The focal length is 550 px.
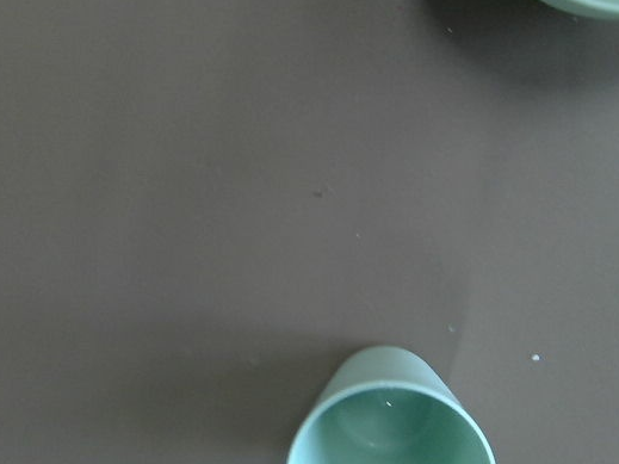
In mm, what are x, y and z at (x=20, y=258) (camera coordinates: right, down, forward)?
(-156, 14, 305)

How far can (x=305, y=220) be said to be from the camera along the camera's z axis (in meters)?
0.283

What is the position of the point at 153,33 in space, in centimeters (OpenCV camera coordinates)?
(-8.0, -10.1, 28.6)

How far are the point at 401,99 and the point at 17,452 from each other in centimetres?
28.5

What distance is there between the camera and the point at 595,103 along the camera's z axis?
260mm

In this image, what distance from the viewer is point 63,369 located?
306 mm

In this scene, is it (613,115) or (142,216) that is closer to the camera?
(613,115)

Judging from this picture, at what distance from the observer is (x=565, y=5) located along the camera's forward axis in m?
0.220

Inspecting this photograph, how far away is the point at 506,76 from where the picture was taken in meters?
0.265

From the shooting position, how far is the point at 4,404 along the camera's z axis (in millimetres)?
312

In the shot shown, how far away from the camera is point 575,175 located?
0.866 feet

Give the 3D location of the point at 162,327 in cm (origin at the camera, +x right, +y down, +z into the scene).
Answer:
(-7.8, 5.1, 29.7)

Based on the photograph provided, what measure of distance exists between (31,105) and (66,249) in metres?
0.078

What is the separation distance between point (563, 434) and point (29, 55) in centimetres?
33.9

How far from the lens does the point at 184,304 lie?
0.967 ft

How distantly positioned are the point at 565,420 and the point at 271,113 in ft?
0.706

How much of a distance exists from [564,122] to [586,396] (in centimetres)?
13.7

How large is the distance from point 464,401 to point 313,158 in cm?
14.7

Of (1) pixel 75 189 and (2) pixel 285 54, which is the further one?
(1) pixel 75 189

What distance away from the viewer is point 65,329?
0.304 meters
